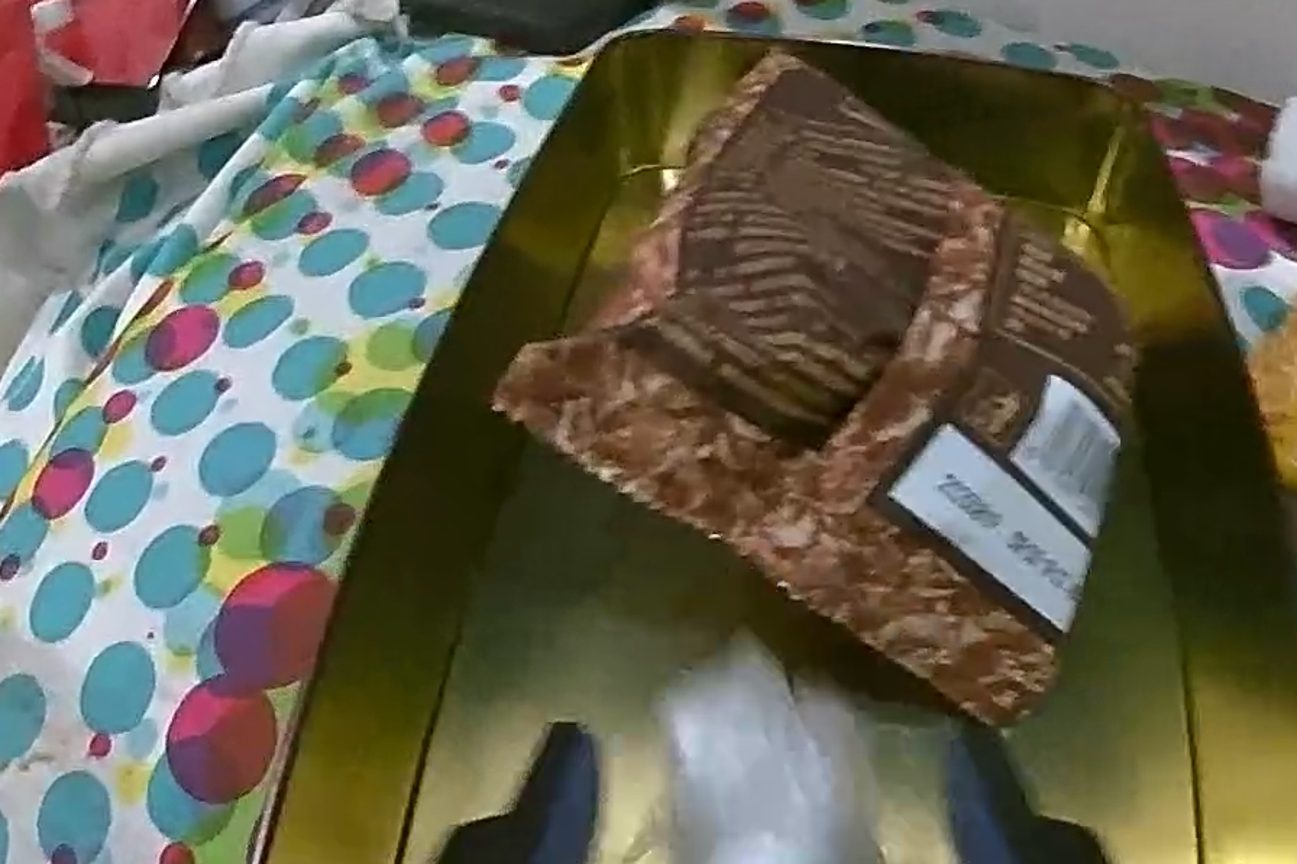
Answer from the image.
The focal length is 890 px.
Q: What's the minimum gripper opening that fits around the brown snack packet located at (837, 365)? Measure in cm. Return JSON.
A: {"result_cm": 9.9}
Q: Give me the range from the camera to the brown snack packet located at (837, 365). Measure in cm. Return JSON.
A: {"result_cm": 13.8}
